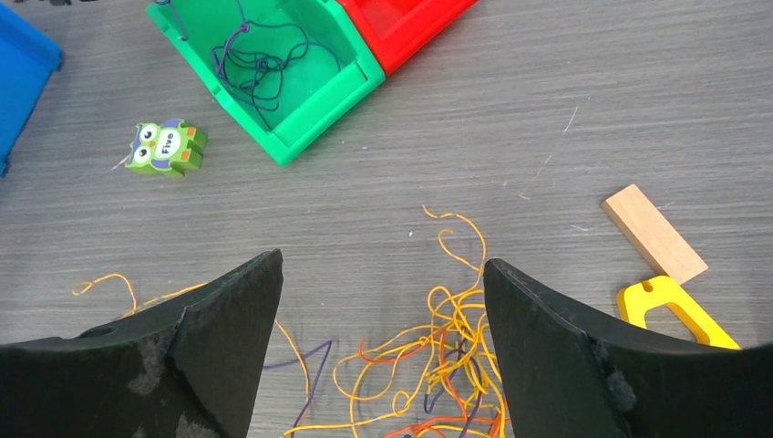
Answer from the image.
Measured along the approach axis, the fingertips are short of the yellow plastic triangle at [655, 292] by 0.050 m.
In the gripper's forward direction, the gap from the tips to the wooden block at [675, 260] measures 0.070 m.
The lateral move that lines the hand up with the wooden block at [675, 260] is 0.202 m right.
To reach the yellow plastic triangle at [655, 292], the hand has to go right.
